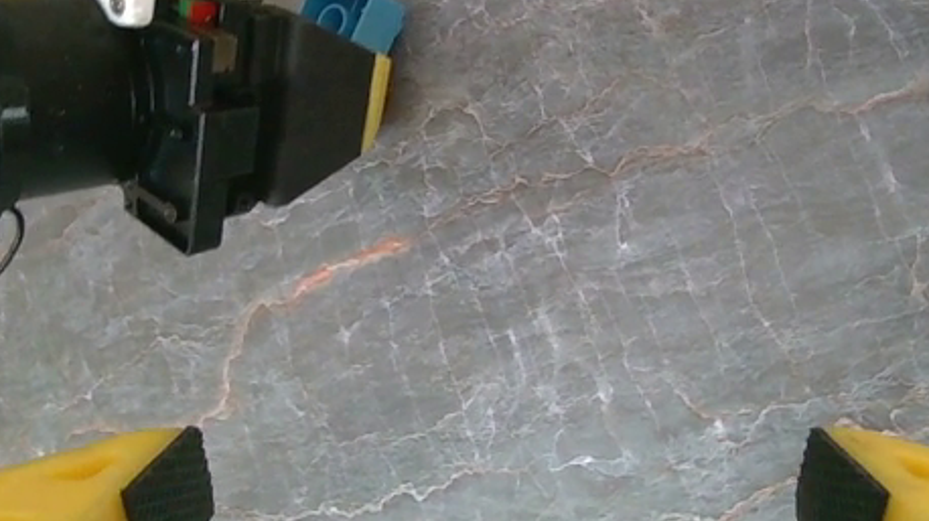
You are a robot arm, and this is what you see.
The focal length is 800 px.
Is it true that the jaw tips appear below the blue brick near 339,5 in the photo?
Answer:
yes
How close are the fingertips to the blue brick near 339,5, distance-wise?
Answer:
221 mm
